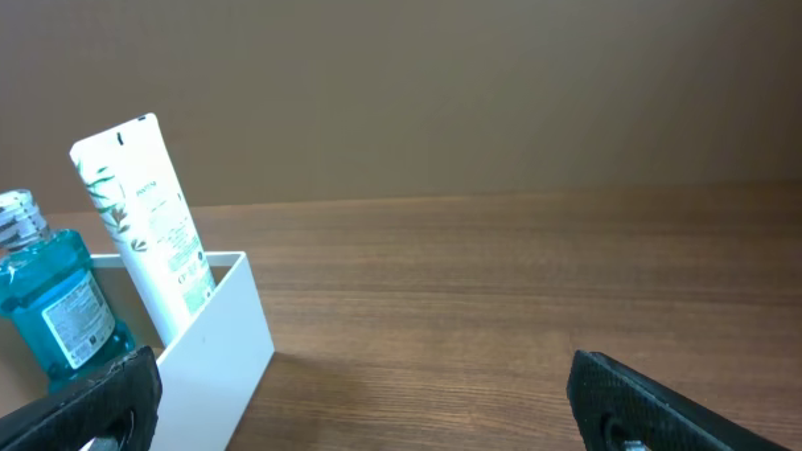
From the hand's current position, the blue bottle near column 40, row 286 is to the left.
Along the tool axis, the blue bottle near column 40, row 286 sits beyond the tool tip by 0.18 meters.
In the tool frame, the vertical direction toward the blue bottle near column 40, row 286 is down.
